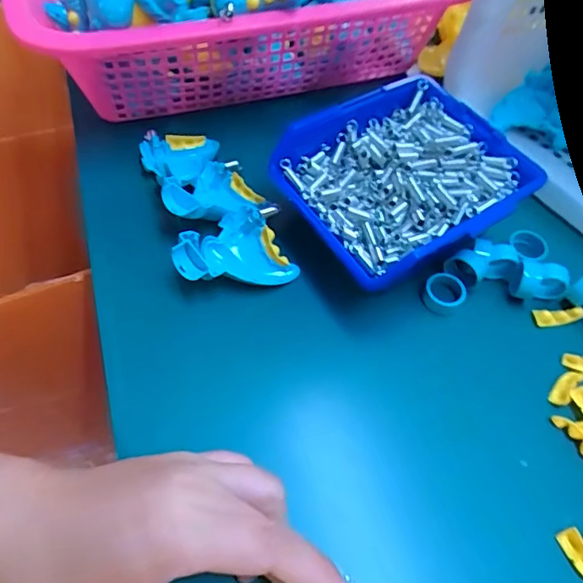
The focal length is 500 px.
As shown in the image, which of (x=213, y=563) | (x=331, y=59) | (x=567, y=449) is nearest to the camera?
(x=213, y=563)

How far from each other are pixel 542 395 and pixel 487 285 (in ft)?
0.251

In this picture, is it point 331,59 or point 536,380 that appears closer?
point 536,380

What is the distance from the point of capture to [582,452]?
0.910 ft

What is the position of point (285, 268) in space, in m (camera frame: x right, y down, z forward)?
(-0.004, -0.015, 0.330)

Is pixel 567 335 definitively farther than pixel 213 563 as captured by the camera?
Yes

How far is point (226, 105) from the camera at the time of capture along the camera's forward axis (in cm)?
41.0

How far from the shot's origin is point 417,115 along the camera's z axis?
1.139ft

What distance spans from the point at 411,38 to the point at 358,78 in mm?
51

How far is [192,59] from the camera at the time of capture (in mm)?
353

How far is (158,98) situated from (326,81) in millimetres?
141

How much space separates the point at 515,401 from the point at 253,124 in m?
0.293

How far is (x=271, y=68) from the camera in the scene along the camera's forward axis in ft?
1.260

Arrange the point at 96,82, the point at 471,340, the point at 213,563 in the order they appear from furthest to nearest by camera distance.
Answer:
the point at 96,82
the point at 471,340
the point at 213,563

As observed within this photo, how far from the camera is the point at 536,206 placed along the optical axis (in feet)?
1.129

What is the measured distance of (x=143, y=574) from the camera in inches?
7.46

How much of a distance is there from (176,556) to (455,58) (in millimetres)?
386

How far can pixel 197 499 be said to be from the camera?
0.208m

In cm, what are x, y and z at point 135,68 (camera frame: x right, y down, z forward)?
(-10.8, -15.5, 34.8)

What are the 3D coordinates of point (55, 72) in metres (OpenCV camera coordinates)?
(-0.336, -0.312, 0.711)

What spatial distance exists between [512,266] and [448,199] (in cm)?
6.8

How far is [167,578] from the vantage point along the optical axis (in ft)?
0.624
